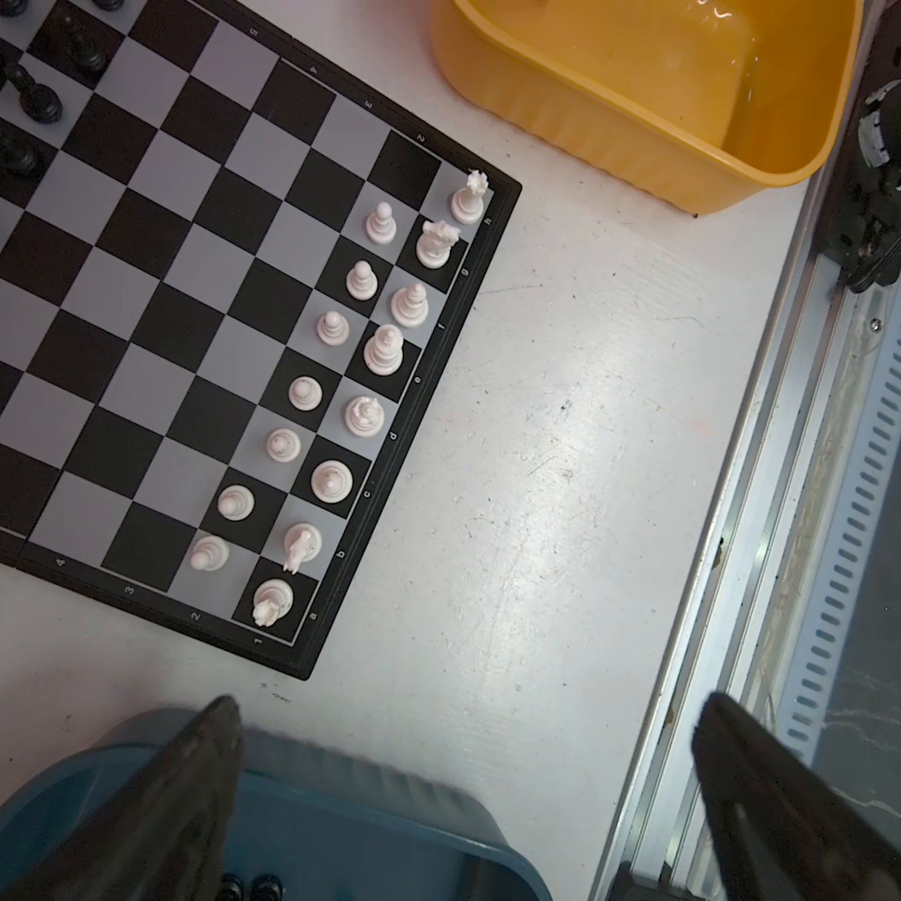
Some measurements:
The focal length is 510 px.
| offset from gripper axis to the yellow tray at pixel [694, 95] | Right 6.3 inches; up 5.1 inches. |
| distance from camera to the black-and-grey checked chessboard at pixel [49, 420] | 9.2 inches. |
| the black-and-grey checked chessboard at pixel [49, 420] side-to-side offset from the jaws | Left 7.5 inches. |
